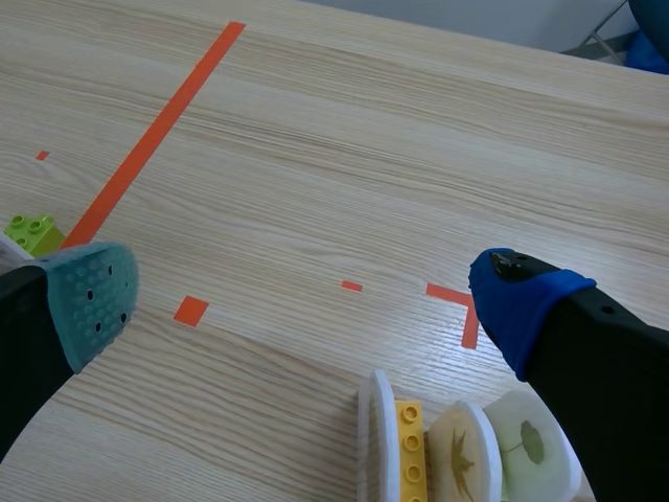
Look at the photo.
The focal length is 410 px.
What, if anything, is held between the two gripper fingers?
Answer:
Nothing, they are apart
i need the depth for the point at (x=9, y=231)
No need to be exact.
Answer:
30 cm
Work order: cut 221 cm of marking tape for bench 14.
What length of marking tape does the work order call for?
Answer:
221 cm
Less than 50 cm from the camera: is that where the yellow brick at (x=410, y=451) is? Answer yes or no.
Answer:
yes
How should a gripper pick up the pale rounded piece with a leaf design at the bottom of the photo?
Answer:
Grip it gently by its sides, taking care not to knock the pieces standing next to it.
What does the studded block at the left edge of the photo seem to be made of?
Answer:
It seems to be made of plastic.
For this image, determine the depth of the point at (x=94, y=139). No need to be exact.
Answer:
37 cm
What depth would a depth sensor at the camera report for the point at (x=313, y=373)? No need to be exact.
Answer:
28 cm
